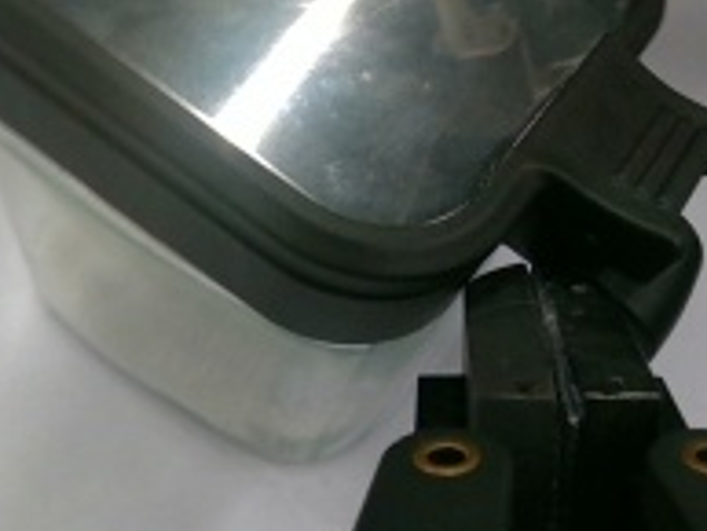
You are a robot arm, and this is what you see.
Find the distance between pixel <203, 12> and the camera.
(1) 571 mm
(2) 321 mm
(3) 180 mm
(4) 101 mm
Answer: (4)
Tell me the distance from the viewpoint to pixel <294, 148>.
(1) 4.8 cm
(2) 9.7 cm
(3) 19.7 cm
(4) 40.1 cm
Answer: (2)
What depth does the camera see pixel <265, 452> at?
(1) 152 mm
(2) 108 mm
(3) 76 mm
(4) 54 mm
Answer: (1)
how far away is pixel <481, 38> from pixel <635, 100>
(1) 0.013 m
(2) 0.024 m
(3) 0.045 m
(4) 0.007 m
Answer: (2)
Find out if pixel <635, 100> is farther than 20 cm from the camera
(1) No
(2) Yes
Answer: (1)
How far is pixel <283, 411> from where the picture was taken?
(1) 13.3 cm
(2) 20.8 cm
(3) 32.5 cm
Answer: (1)
